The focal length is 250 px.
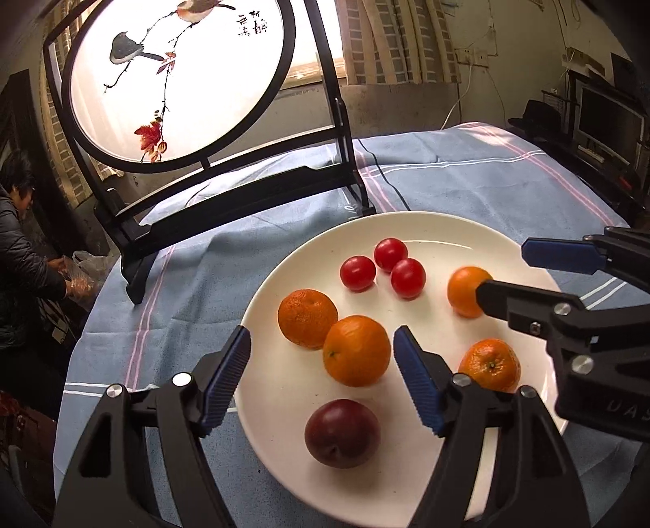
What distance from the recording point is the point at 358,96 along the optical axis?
0.796 meters

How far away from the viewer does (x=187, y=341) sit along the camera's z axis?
21.7 centimetres

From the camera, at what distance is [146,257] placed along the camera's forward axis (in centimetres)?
32.7

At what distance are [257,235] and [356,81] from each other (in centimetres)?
68.1

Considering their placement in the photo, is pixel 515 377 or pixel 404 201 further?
pixel 404 201

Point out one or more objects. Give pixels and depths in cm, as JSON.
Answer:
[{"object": "white plate", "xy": [507, 252], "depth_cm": 18.0}, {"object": "dark plum", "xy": [342, 432], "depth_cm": 10.4}]

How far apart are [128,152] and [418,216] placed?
343mm

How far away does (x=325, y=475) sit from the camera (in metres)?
0.106

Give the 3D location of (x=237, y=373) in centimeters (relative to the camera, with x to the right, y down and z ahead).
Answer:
(-3.6, 4.6, 9.7)

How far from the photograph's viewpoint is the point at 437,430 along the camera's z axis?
0.060 metres

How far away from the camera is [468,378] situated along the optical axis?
0.070 meters

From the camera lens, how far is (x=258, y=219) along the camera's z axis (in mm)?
348

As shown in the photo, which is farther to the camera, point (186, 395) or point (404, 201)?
point (404, 201)

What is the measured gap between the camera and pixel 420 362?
85 mm

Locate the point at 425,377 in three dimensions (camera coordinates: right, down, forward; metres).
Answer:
(0.037, 0.040, 0.078)

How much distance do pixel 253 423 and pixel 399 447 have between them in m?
0.091

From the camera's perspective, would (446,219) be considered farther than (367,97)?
No

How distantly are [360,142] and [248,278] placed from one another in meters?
0.378
